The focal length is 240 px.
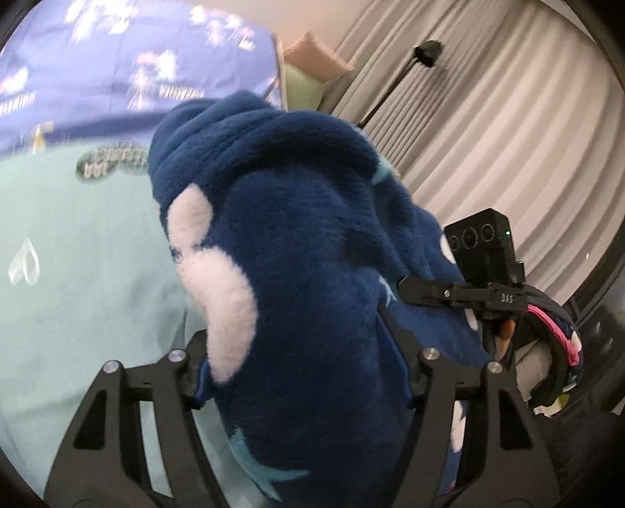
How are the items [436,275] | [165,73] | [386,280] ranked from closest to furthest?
[386,280], [436,275], [165,73]

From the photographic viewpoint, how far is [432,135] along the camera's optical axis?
3.154 ft

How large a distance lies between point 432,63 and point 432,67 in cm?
2.4

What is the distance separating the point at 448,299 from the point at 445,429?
0.319 ft

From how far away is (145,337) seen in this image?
0.435 ft

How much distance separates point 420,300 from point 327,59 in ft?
4.56

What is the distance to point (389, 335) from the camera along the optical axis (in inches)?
3.33

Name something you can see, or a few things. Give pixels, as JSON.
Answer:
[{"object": "blue patterned duvet", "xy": [117, 74]}, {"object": "floor lamp", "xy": [428, 49]}, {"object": "dark blue fleece garment", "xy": [305, 274]}, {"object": "pale green bedsheet", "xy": [78, 281]}]

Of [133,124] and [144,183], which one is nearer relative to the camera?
[144,183]

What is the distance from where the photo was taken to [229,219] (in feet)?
0.25

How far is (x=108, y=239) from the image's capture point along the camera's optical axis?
17.8 centimetres

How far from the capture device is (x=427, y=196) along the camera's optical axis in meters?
1.06

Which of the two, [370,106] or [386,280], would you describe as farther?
[370,106]

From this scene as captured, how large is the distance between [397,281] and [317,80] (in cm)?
143.7

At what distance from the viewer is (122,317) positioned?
133 millimetres

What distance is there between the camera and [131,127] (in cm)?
45.2

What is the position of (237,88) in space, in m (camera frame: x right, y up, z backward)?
(-0.261, 0.639, -0.782)

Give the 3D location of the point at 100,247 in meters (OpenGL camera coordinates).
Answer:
(-0.190, 0.000, -0.167)
